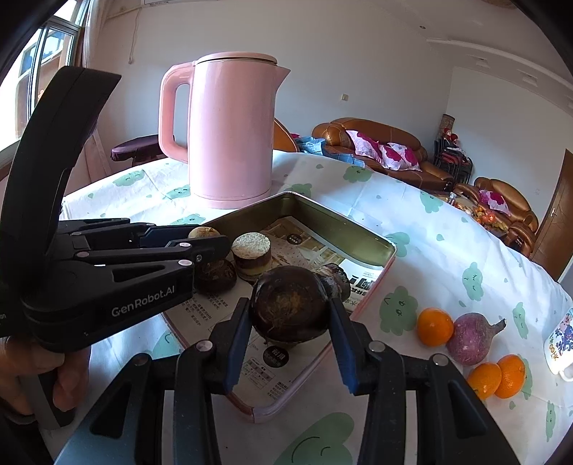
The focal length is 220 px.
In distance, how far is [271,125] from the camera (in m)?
0.301

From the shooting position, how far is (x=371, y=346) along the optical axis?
72 mm

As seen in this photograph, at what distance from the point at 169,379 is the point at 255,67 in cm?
31.2

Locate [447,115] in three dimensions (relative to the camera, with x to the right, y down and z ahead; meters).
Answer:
(3.091, -2.352, 3.005)

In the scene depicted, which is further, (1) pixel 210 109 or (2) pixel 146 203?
(2) pixel 146 203

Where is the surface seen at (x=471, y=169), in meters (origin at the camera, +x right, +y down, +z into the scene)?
(3.285, -1.188, 2.805)

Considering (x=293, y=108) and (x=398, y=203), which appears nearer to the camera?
(x=398, y=203)

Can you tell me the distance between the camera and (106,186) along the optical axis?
0.303 m

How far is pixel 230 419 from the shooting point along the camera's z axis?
101 mm

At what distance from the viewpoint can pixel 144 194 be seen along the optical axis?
32.9cm

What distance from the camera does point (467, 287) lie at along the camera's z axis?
229 mm

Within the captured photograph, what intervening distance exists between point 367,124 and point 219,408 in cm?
302.7

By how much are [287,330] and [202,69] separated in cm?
31.7

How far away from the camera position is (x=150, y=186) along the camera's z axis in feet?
1.130

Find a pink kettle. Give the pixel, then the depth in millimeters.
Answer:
(232, 132), 267 millimeters

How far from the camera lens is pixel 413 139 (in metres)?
2.847

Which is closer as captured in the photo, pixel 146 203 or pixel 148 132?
pixel 146 203

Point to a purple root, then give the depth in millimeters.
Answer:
(468, 339), 125 millimeters

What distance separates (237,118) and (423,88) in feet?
13.339

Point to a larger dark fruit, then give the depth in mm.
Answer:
(289,305), 105 mm
